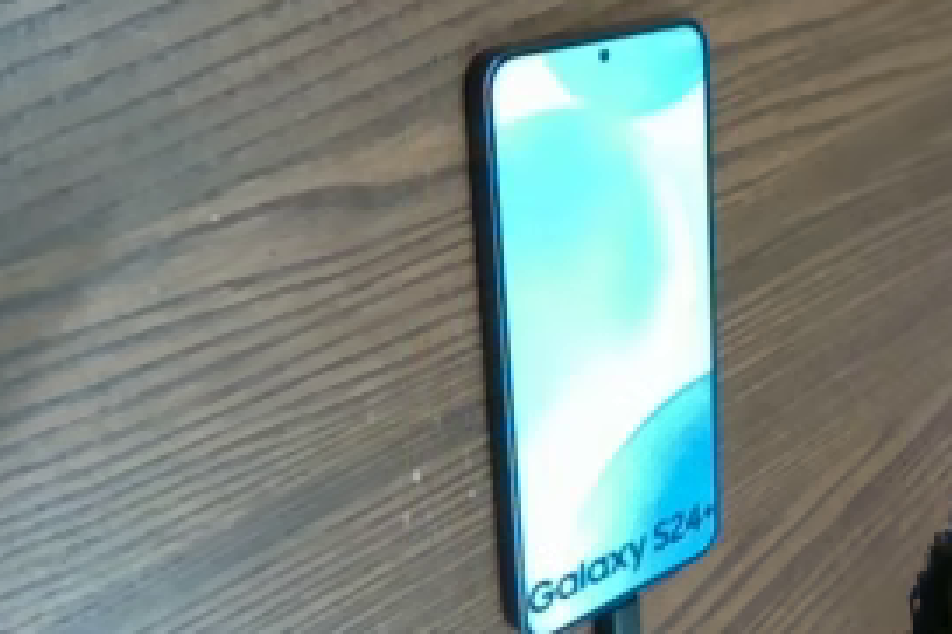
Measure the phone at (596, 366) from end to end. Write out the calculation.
Real size: about 15.5 cm
Endpoints: (588, 35), (602, 606)
Size in pixels = sqrt((602 - 588)^2 + (606 - 35)^2) = 571 px
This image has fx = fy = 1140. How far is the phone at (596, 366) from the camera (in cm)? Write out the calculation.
Depth = focal length * real size / size in pixels = 1140 * 15.5 / 571 = 30.9 cm
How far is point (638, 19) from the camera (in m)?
0.30
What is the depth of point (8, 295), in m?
0.22
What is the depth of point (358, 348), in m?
0.26
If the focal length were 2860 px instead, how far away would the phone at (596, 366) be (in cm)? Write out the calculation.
Depth = focal length * real size / size in pixels = 2860 * 15.5 / 571 = 77.6 cm
